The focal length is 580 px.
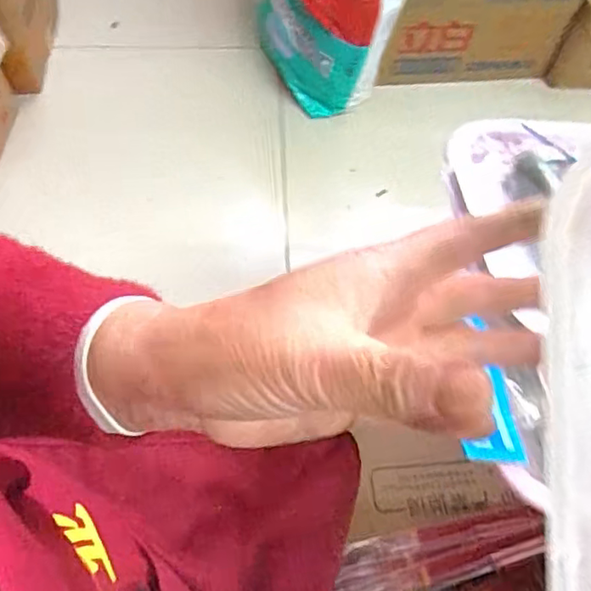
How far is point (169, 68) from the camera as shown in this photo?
132.6cm

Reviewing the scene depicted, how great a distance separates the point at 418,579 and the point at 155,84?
3.897ft

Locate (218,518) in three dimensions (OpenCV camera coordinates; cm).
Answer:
(-6.5, 18.5, 50.0)

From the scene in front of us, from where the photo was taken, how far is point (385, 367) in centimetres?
16.0

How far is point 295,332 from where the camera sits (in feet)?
0.590

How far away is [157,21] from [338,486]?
1.164m

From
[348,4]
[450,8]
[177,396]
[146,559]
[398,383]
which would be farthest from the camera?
[450,8]

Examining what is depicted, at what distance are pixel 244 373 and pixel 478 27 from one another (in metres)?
1.247

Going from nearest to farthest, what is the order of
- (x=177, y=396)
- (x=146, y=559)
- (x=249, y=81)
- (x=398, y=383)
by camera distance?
1. (x=398, y=383)
2. (x=177, y=396)
3. (x=146, y=559)
4. (x=249, y=81)

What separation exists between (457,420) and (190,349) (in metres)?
0.088

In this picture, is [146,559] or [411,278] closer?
[411,278]

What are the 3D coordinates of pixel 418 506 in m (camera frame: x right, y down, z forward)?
(0.128, 0.219, 0.626)

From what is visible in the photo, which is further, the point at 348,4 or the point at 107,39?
the point at 107,39

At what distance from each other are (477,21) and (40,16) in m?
0.906

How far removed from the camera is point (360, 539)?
604 mm

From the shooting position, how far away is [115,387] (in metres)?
0.213

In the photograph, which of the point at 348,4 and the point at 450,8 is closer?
the point at 348,4

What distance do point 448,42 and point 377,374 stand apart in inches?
49.26

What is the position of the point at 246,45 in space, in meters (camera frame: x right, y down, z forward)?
(-0.115, -0.590, 1.322)

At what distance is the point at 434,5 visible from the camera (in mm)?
1155

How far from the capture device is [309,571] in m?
0.536

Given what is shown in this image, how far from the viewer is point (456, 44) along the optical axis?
1.232 meters

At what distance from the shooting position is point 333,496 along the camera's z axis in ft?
1.817
